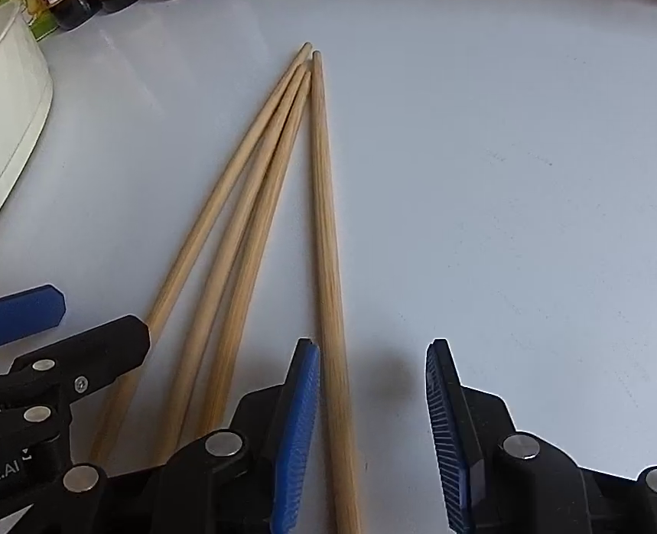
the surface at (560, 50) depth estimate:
18 centimetres
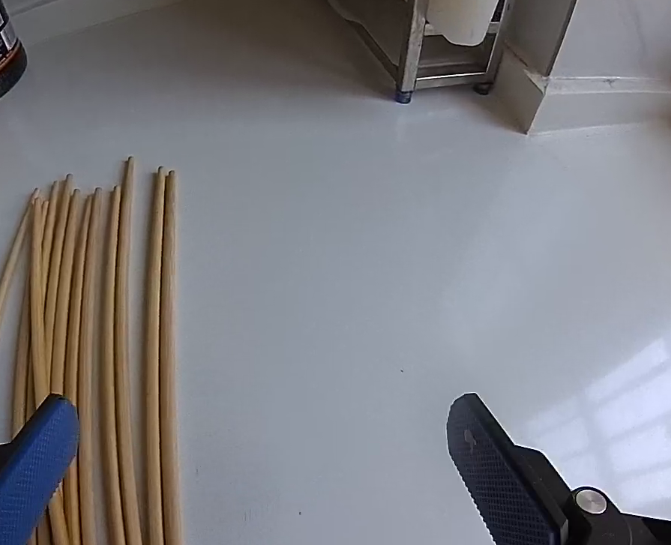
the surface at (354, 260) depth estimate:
24 centimetres
